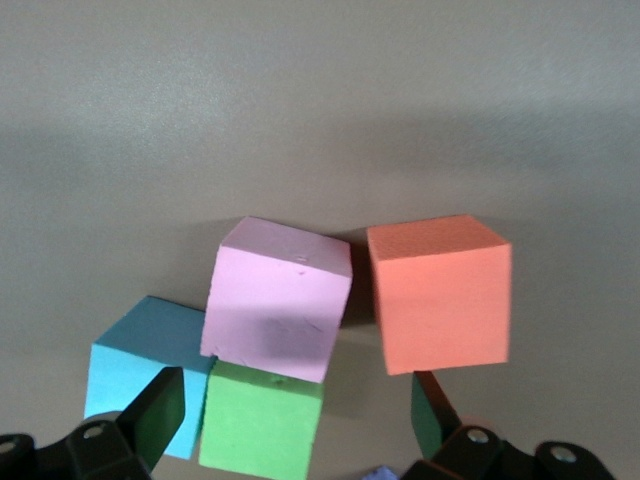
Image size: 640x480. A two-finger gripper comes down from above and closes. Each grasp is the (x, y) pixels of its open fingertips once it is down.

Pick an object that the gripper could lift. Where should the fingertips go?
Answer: [[351, 320], [512, 301]]

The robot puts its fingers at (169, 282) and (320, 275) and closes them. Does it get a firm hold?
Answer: No

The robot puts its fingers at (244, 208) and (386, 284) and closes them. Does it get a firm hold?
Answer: No

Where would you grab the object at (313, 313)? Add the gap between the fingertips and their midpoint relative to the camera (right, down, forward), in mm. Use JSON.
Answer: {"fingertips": [[205, 272], [355, 311]], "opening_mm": 86, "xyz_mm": [-23, 26, 215]}

